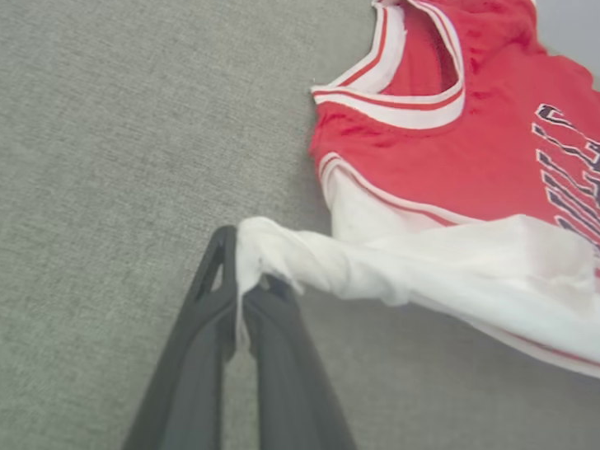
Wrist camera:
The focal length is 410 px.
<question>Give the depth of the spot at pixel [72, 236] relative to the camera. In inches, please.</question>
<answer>roughly 6.0 inches</answer>
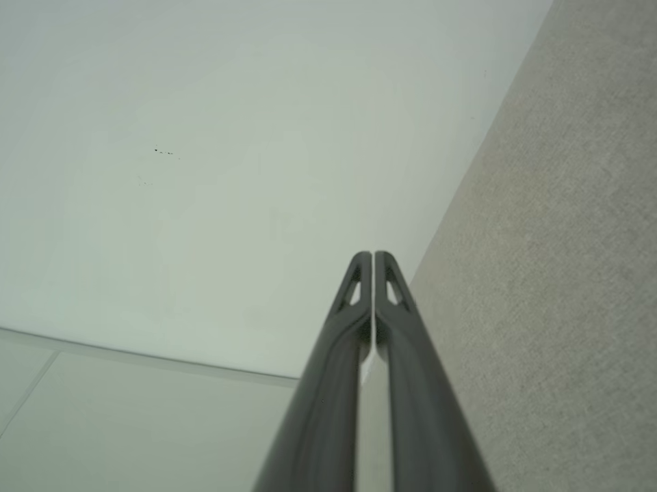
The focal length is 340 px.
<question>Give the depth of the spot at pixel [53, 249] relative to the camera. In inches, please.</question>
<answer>roughly 34.1 inches</answer>
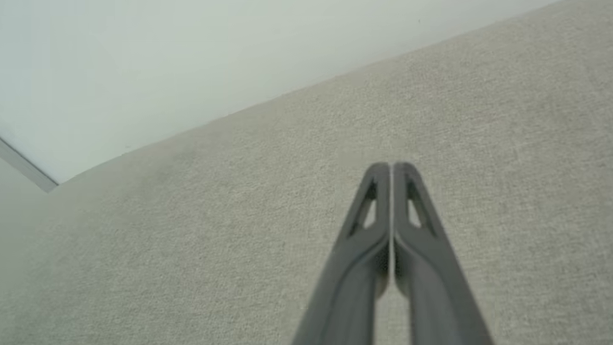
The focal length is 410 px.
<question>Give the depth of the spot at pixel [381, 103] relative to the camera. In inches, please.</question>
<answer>roughly 14.9 inches</answer>
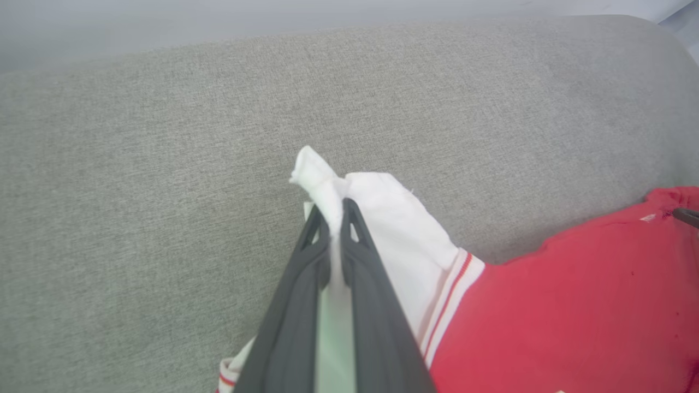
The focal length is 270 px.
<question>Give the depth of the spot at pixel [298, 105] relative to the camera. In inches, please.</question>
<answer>roughly 8.2 inches</answer>
